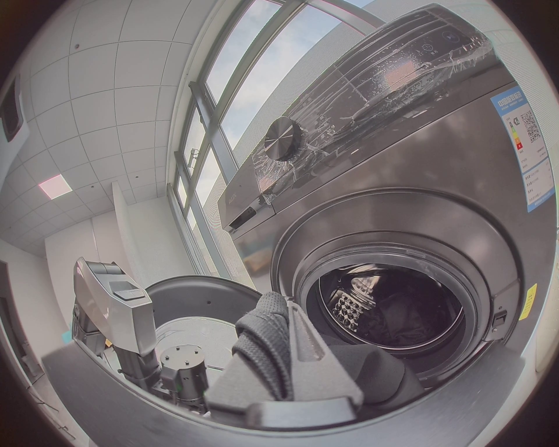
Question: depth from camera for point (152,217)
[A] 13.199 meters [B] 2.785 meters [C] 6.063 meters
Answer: [B] 2.785 meters

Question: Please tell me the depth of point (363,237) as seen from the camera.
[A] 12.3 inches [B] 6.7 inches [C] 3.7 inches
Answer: [B] 6.7 inches

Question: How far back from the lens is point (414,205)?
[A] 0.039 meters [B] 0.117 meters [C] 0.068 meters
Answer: [B] 0.117 meters

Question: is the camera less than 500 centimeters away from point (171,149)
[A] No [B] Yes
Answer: [B] Yes

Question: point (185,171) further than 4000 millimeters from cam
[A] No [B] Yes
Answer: [A] No

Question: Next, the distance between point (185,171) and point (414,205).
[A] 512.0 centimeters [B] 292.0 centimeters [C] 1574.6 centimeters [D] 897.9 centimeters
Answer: [B] 292.0 centimeters

